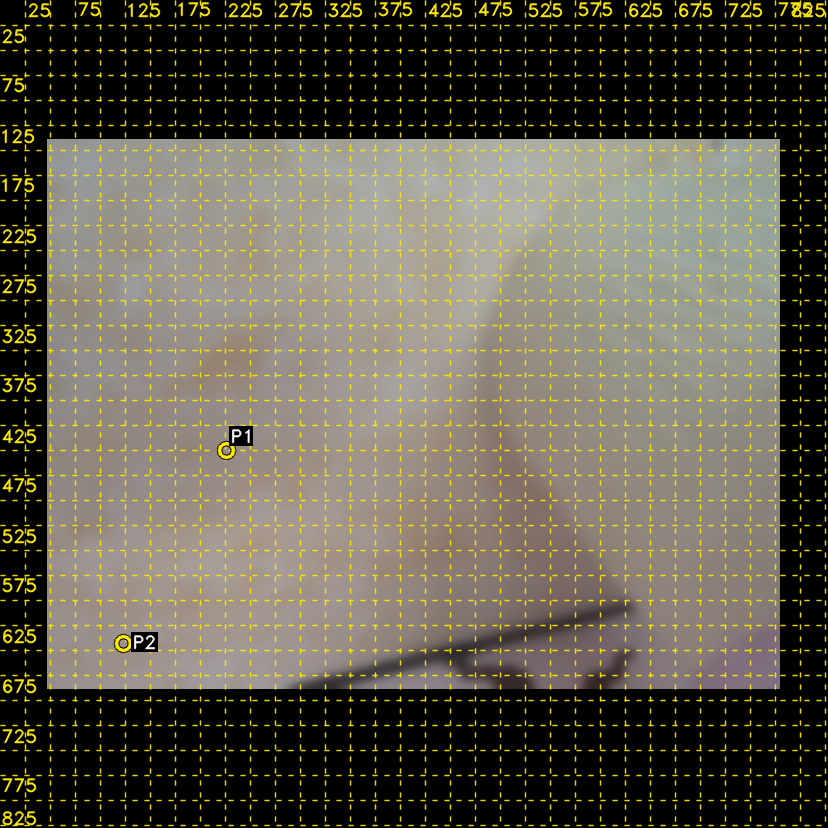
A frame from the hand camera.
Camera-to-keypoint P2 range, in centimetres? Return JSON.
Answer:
{"estimate_cm": 38.0}
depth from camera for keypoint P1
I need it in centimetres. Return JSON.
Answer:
{"estimate_cm": 34.3}
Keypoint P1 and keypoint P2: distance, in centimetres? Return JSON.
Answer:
{"estimate_cm": 15.5}
